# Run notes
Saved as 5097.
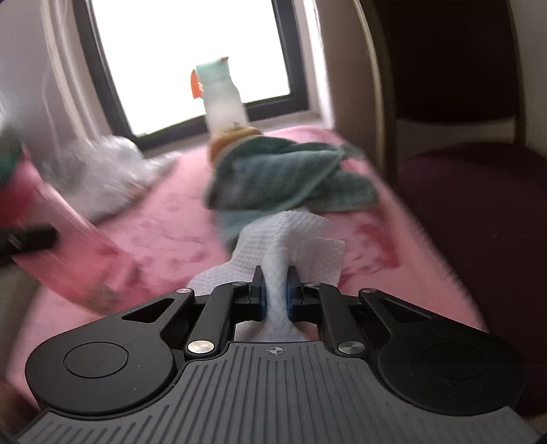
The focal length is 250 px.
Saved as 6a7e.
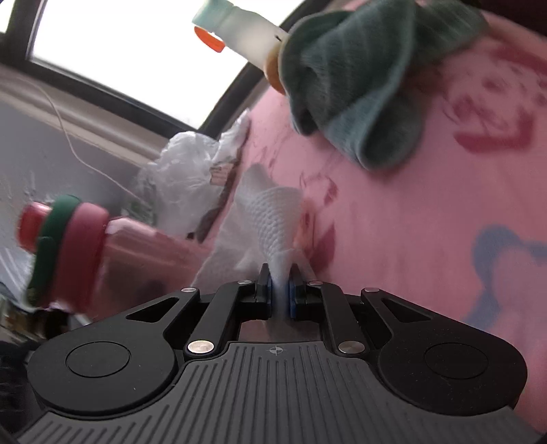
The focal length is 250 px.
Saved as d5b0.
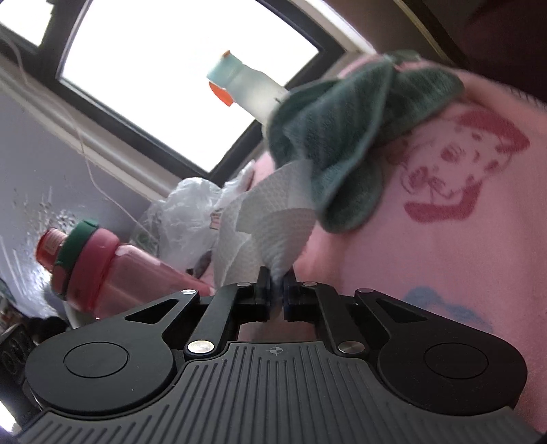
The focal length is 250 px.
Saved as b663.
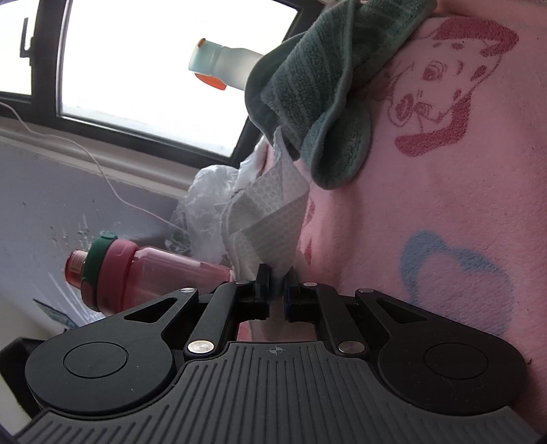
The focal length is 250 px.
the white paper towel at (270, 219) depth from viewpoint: 4.8 in
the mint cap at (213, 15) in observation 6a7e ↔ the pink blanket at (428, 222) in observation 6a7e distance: 12.7 in
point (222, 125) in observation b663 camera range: 25.3 in
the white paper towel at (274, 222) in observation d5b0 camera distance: 4.9 in
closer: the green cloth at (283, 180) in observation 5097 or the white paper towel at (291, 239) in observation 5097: the white paper towel
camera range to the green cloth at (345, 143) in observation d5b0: 6.4 in
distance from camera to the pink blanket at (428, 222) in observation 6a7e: 4.4 in
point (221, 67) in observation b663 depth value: 12.2 in
